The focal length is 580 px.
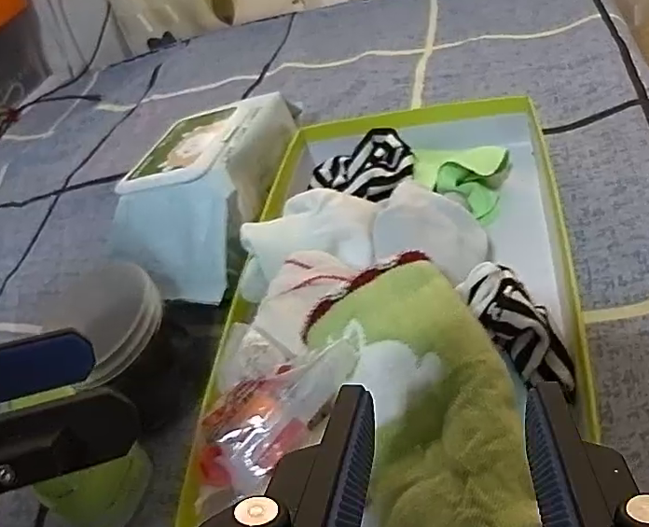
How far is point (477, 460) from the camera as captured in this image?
147mm

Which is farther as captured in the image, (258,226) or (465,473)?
(258,226)

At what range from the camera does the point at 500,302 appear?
20.7 centimetres

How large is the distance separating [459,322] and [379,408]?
37 mm

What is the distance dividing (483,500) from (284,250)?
0.154 m

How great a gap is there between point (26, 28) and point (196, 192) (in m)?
0.822

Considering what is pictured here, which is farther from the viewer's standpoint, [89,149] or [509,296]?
[89,149]

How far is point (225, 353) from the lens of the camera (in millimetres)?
231

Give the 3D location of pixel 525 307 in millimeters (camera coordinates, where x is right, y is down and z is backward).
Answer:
(75, 17, -206)

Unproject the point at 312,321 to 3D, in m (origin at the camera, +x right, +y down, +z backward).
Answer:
(-0.005, 0.021, -0.212)

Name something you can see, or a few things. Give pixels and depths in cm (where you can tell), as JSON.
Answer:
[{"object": "green towel", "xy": [457, 422], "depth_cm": 15.8}, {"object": "lime-edged box", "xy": [540, 219]}]

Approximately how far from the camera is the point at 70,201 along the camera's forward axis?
488mm

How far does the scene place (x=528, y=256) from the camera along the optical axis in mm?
276

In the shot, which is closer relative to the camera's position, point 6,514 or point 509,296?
point 509,296

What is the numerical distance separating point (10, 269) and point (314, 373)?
38.3cm

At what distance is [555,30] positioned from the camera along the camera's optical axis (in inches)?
17.21

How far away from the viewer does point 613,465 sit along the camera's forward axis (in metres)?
0.085

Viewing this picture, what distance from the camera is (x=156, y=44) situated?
2.407 ft
